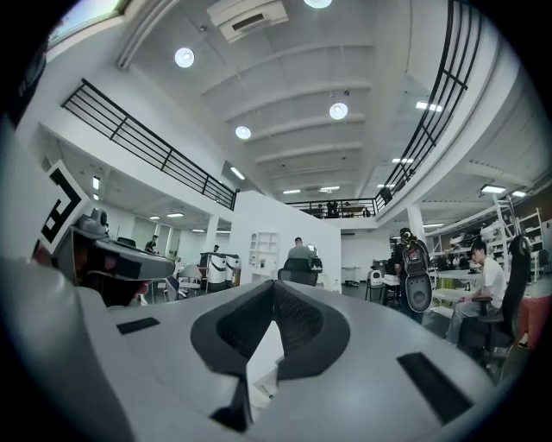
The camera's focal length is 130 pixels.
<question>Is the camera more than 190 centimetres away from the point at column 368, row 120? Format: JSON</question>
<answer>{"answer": true}</answer>
